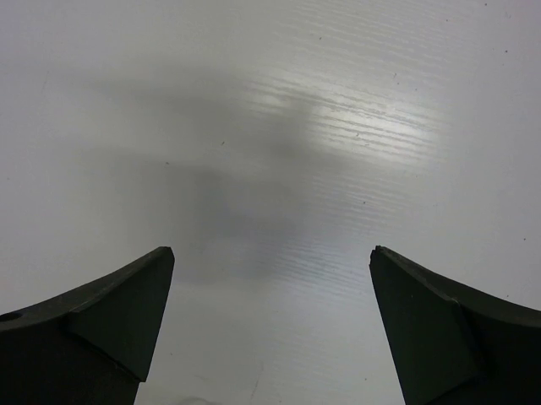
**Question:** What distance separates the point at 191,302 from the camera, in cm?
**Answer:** 25.1 centimetres

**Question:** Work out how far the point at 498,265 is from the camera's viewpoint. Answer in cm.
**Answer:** 23.2 centimetres

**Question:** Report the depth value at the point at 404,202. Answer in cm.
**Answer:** 22.5 centimetres

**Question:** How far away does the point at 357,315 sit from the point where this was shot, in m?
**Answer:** 0.247 metres

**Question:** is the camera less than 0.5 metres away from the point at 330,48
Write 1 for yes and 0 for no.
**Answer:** 1

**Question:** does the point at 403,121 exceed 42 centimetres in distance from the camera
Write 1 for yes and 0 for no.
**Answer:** 0

